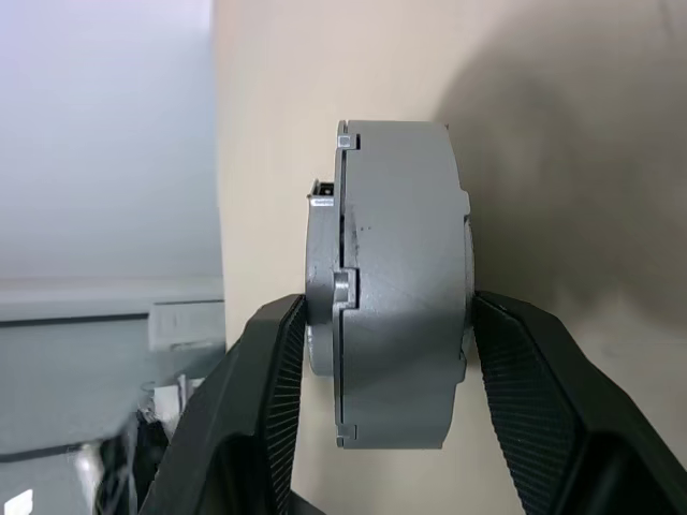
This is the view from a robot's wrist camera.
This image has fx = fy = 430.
The real-world width of the copper-wound grey motor housing is close to 1.5 inches.
Looking through the camera, the copper-wound grey motor housing is about 3.5 inches away.
At full length, the copper-wound grey motor housing measures close to 3.2 inches.
